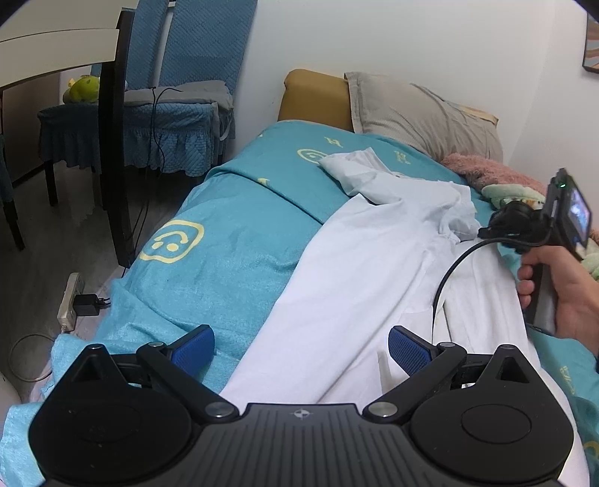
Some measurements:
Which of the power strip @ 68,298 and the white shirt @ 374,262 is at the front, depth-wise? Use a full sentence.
For the power strip @ 68,298 versus the white shirt @ 374,262, closer to the camera is the white shirt.

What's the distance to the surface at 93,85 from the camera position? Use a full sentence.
The image puts the surface at 93,85 at a depth of 589 millimeters.

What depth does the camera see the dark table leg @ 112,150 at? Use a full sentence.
By my estimate, the dark table leg @ 112,150 is 487 millimeters from the camera.

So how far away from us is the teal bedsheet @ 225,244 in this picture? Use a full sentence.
Seen from the camera, the teal bedsheet @ 225,244 lies at a depth of 255 millimeters.

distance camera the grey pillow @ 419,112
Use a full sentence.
The distance from the camera to the grey pillow @ 419,112 is 782 millimeters.

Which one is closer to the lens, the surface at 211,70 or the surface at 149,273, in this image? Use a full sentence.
Between the surface at 211,70 and the surface at 149,273, the lens is nearest to the surface at 149,273.

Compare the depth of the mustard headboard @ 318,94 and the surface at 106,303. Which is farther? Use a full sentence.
Of the two, the mustard headboard @ 318,94 and the surface at 106,303, the farther is the mustard headboard @ 318,94.

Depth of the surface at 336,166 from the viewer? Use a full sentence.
The distance from the camera to the surface at 336,166 comes out to 441 millimeters.

